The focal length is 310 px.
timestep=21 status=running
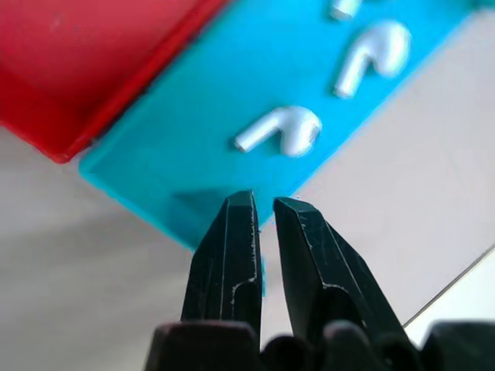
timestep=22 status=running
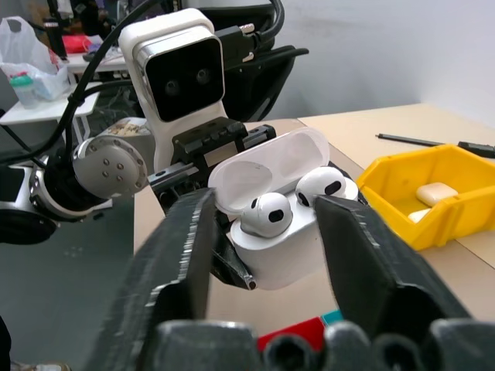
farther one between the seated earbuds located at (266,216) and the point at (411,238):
The point at (411,238)
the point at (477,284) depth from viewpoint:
12.4 inches
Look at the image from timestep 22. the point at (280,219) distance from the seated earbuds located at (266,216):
0.2 inches
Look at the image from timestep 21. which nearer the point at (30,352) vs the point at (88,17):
The point at (88,17)
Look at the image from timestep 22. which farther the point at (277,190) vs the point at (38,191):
The point at (38,191)
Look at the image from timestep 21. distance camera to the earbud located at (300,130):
4.4 inches
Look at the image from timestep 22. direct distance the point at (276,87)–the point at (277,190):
37.0 inches
